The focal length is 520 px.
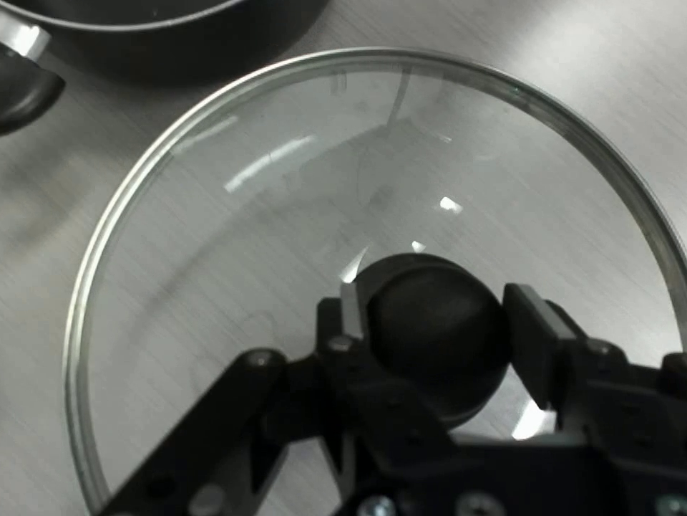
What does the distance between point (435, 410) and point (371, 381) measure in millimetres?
50

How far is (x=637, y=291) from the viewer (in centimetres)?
34.4

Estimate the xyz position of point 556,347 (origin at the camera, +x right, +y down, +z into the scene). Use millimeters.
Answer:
(53, 23, 132)

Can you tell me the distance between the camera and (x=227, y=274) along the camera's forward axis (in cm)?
34.5

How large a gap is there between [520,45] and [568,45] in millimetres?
33

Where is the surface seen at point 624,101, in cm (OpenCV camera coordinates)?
(19.0, -10.6, 35.8)

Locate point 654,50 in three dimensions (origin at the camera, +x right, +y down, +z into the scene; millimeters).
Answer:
(212, -141, 361)

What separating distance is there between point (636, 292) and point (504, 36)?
193 mm

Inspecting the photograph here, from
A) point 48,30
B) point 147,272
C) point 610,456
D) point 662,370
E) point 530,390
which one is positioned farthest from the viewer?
point 147,272

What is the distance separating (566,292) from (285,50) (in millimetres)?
247

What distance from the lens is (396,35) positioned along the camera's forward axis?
36.3 cm

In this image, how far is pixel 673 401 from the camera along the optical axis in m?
0.116

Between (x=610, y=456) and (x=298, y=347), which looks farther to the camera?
(x=298, y=347)

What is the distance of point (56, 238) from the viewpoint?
35.2cm

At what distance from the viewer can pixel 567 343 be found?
131mm

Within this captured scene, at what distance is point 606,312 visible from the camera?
343mm

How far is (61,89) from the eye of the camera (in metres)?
0.260

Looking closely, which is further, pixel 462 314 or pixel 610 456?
pixel 462 314

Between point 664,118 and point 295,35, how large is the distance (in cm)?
25.4

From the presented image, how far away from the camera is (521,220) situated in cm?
34.8

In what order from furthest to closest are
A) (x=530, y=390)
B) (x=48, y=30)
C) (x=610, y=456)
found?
(x=48, y=30) > (x=530, y=390) > (x=610, y=456)

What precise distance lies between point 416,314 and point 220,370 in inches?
8.62
